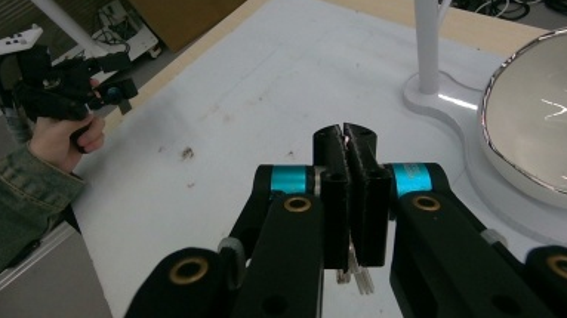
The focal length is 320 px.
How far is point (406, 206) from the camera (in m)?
0.071
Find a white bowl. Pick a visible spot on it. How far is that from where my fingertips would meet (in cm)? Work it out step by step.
Where the fingertips would meet: at (332, 164), depth ≈ 11.2 cm
White bowl: at (551, 108), depth ≈ 27.7 cm
Forward = object depth − fingertip depth = 27.7 − 11.2 = 16.5 cm
Right of the fingertips ≈ 20.4 cm
Down from the fingertips ≈ -3.6 cm
Straight-line distance = √(forward² + right² + down²) = √(16.5² + 20.4² + (-3.6)²) = 26.5 cm
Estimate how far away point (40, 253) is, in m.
1.383
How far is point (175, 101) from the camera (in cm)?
52.8
